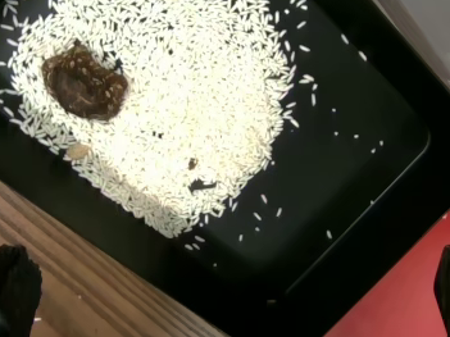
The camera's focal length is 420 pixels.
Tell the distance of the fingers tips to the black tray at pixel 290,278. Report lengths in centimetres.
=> ~20.7 cm
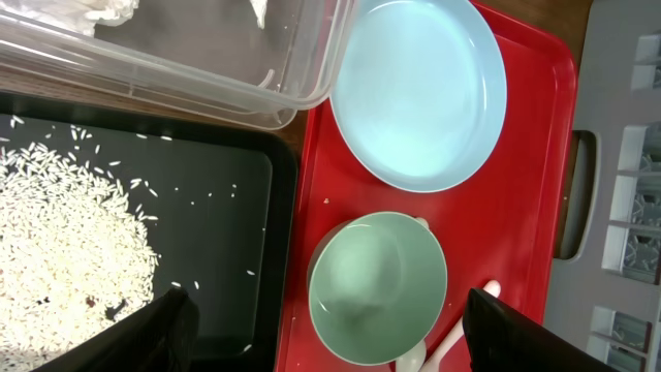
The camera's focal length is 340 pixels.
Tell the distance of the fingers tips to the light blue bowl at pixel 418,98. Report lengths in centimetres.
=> ~25.8 cm
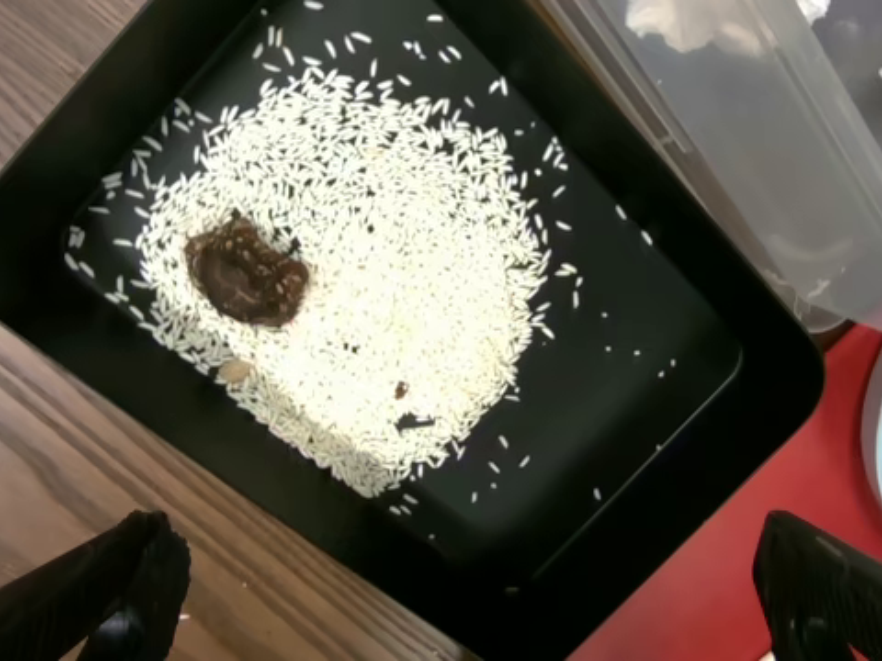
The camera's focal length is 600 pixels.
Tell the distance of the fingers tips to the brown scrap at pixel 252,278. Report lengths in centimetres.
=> ~14.7 cm
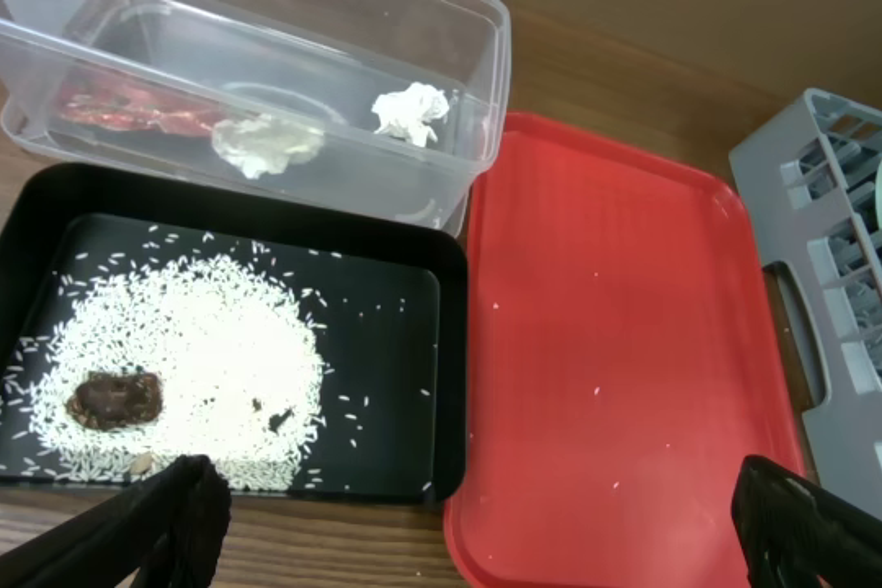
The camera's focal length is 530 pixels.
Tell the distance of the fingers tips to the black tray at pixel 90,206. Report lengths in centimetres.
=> ~36.4 cm
